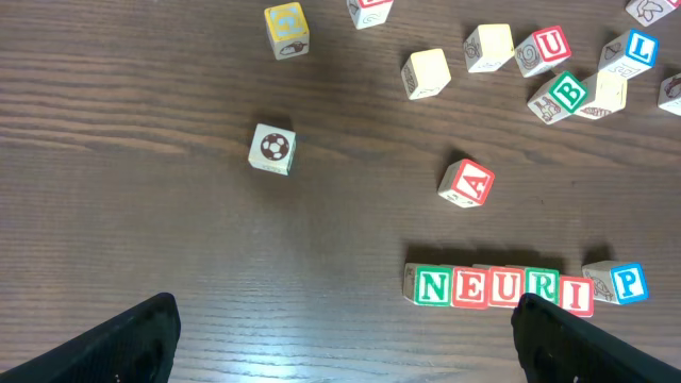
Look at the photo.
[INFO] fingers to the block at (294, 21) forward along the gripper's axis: 24 centimeters
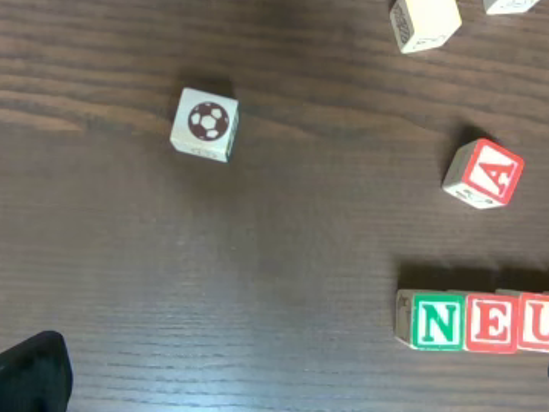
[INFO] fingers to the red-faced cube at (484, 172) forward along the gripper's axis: 18 centimeters
